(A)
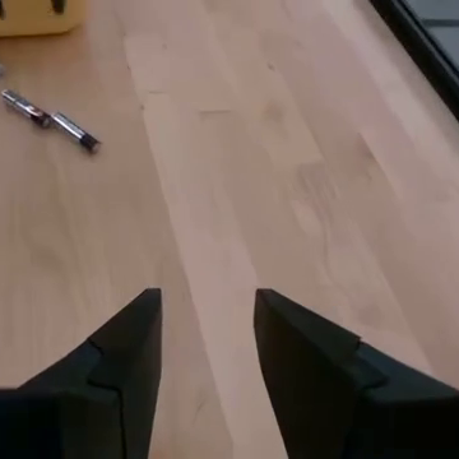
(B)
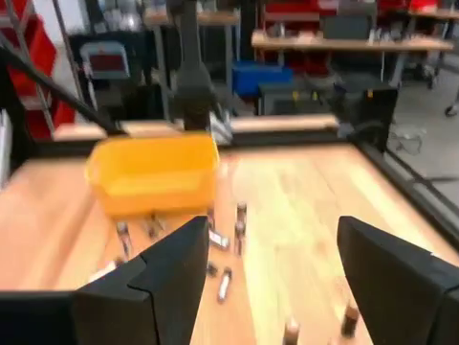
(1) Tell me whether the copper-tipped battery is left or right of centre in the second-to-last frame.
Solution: left
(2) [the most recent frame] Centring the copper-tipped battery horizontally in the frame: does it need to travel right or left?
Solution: left
